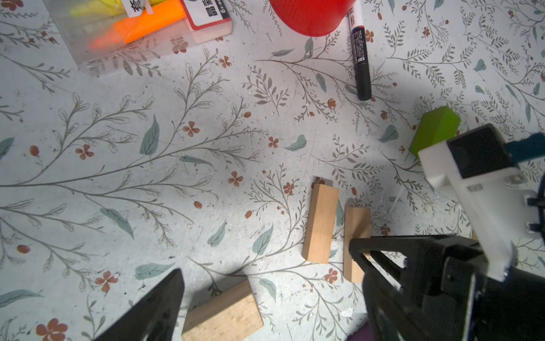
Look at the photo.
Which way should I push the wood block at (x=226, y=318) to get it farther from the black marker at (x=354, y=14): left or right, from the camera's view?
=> left
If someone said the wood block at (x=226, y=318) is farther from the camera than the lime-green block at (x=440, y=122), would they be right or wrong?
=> wrong
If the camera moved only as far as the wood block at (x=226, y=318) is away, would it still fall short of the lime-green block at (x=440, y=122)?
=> yes
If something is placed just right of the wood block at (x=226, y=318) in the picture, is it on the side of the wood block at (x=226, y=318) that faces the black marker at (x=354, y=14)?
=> yes
